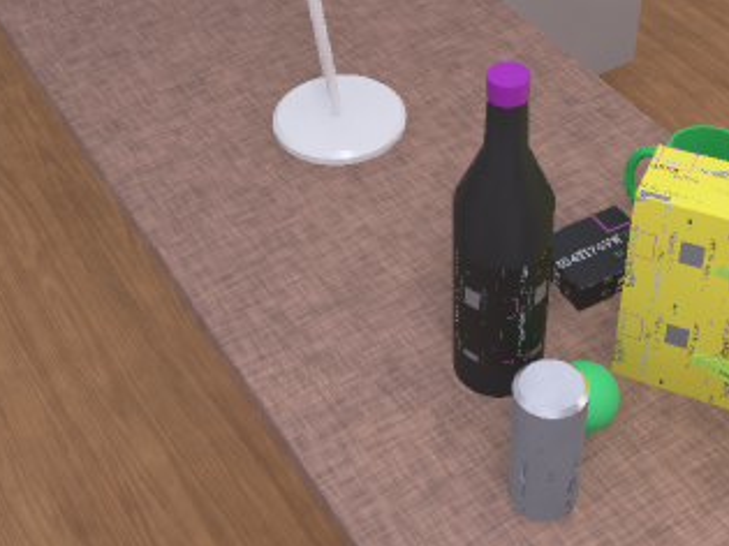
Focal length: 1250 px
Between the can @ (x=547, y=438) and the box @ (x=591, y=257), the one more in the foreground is the can.
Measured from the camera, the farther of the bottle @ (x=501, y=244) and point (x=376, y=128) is point (x=376, y=128).
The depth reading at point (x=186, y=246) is 117.3 centimeters.
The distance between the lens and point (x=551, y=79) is 132.4 centimeters.
